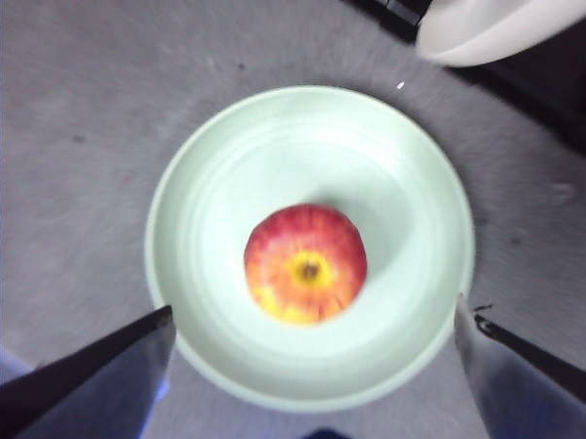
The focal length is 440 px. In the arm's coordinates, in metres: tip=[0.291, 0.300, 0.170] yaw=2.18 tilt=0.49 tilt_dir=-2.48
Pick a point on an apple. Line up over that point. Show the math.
Apple: pixel (306, 262)
Spot straight below the gripper: (322, 304)
Gap right in the image ≈ -0.008 m
Gap up in the image ≈ 0.022 m
Image right, in the arm's axes = (cos(yaw), sin(yaw)) = (cos(2.18), sin(2.18)) = (-0.572, 0.820)
Image up, in the arm's axes = (-sin(yaw), cos(yaw)) = (-0.820, -0.572)
Move = gap right × image right + gap up × image up = -0.008 × (-0.572, 0.820) + 0.022 × (-0.820, -0.572) = (-0.013, -0.019) m
New position = tip + move = (0.291, 0.300) + (-0.013, -0.019) = (0.278, 0.281) m
Length of the move = √((-0.013)² + (-0.019)²) = 0.023 m
Lined up to begin with (within 0.02 m)? 0.023 ≥ 0.02, so no
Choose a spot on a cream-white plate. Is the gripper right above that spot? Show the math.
Cream-white plate: pixel (497, 23)
Spot straight below the gripper: (322, 304)
Gap right in the image ≈ 0.066 m
Gap up in the image ≈ 0.110 m
Image right, in the arm's axes = (cos(yaw), sin(yaw)) = (cos(2.18), sin(2.18)) = (-0.572, 0.820)
Image up, in the arm's axes = (-sin(yaw), cos(yaw)) = (-0.820, -0.572)
Move = gap right × image right + gap up × image up = 0.066 × (-0.572, 0.820) + 0.110 × (-0.820, -0.572) = (-0.128, -0.009) m
New position = tip + move = (0.291, 0.300) + (-0.128, -0.009) = (0.163, 0.291) m
Length of the move = √((-0.128)² + (-0.009)²) = 0.128 m
Lined up (within 0.02 m)? 0.128 ≥ 0.02, so no
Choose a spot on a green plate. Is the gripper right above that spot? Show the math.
Green plate: pixel (224, 166)
Spot straight below the gripper: (322, 304)
Gap right in the image ≈ -0.067 m
Gap up in the image ≈ 0.088 m
Image right, in the arm's axes = (cos(yaw), sin(yaw)) = (cos(2.18), sin(2.18)) = (-0.572, 0.820)
Image up, in the arm's axes = (-sin(yaw), cos(yaw)) = (-0.820, -0.572)
Move = gap right × image right + gap up × image up = -0.067 × (-0.572, 0.820) + 0.088 × (-0.820, -0.572) = (-0.034, -0.105) m
New position = tip + move = (0.291, 0.300) + (-0.034, -0.105) = (0.257, 0.195) m
Length of the move = √((-0.034)² + (-0.105)²) = 0.110 m
Lined up (within 0.02 m)? 0.110 ≥ 0.02, so no
